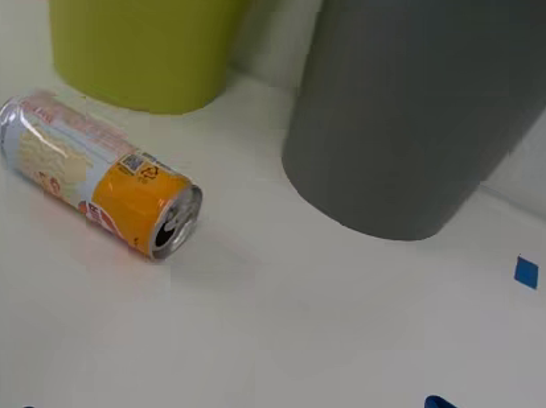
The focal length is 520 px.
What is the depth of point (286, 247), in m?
0.37
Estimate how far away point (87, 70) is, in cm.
42.5
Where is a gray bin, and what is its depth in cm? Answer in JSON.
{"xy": [434, 41], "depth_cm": 30.0}
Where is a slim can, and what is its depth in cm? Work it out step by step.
Location: (95, 173)
Edge pixels: (2, 110), (190, 233)
Apparent size = √((190 - 2)² + (233 - 110)²) = 225 px
Physical size ≈ 13.9 cm
Distance from the camera = focal length · physical size / apparent size = 520 · 13.9 / 225 = 32.1 cm
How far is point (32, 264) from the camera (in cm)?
29.9
